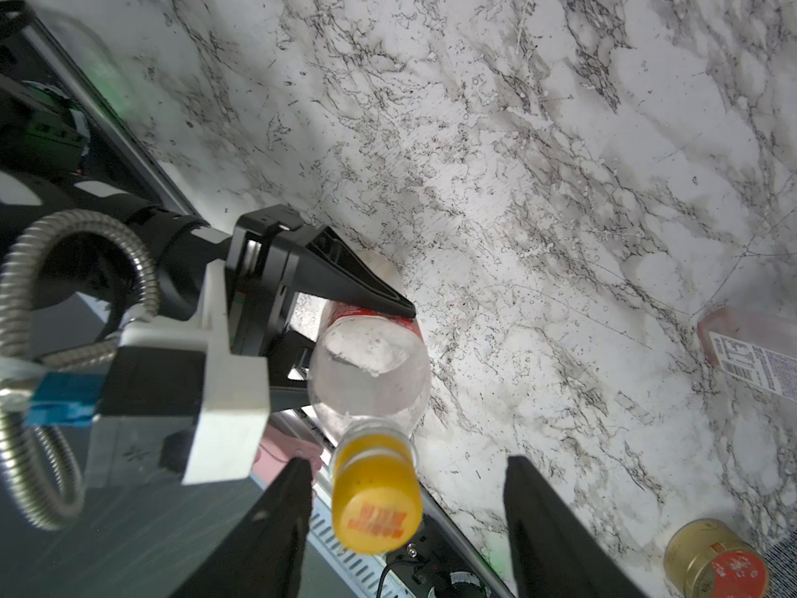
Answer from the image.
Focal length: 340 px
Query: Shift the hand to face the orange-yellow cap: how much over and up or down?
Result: 11 millimetres left and 8 millimetres down, roughly.
